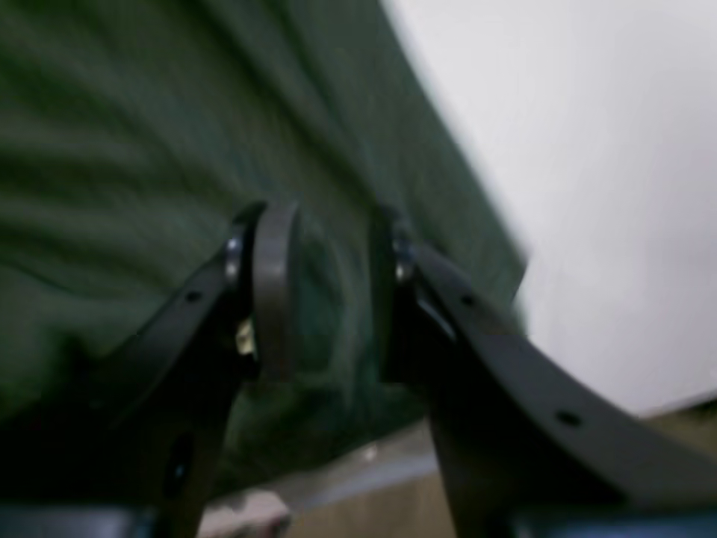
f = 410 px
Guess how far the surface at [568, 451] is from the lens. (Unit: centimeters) It's roughly 4.9 centimeters from the lens.
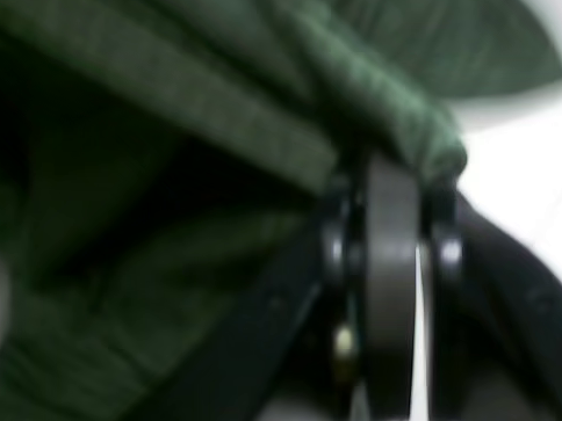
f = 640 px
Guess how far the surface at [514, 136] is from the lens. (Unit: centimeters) It's roughly 31.8 centimeters from the lens.
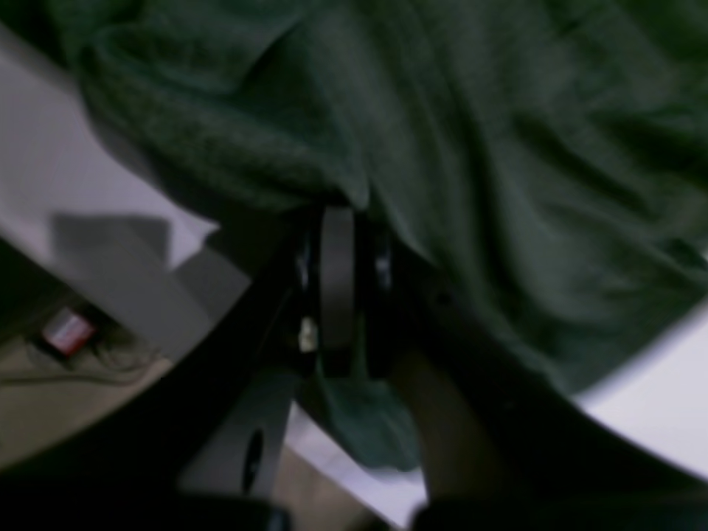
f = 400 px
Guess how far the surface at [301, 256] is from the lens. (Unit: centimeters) It's roughly 9.0 centimeters from the lens.
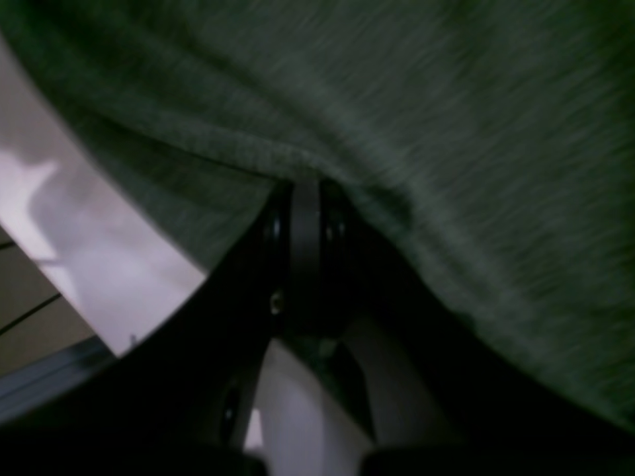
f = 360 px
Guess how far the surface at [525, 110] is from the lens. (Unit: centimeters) It's roughly 9.8 centimeters from the lens.
